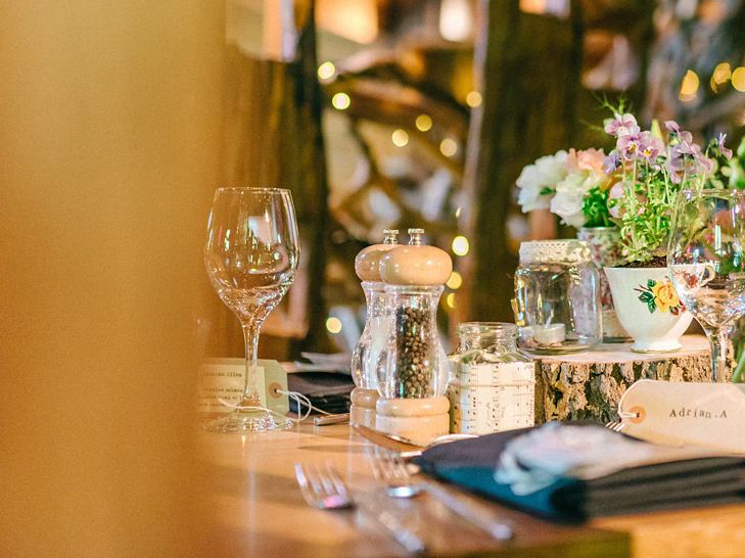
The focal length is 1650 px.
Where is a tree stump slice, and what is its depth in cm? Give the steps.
Position in the image: (609, 378)
Opposite edges: (536, 396), (710, 355)
Size in the image = sqrt((710 - 536)^2 + (396 - 355)^2) = 179 px
Real size: about 13.3 cm
Distance from the camera = focal length * real size / size in the image = 1650 * 13.3 / 179 = 122.6 cm
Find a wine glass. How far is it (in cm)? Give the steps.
Position in the image: (251, 279)
Opposite edges: (249, 430), (253, 188)
Size in the image = sqrt((253 - 249)^2 + (430 - 188)^2) = 242 px
Real size: about 18.5 cm
Distance from the camera = focal length * real size / size in the image = 1650 * 18.5 / 242 = 126.1 cm
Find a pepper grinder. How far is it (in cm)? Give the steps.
Position in the image: (412, 343)
Opposite edges: (412, 442), (415, 229)
Size in the image = sqrt((415 - 412)^2 + (442 - 229)^2) = 213 px
Real size: about 15.3 cm
Distance from the camera = focal length * real size / size in the image = 1650 * 15.3 / 213 = 118.5 cm
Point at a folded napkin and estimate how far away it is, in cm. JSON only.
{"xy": [589, 476], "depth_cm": 94.2}
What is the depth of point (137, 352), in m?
0.79
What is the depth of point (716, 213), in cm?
119.9
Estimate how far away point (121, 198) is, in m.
0.79
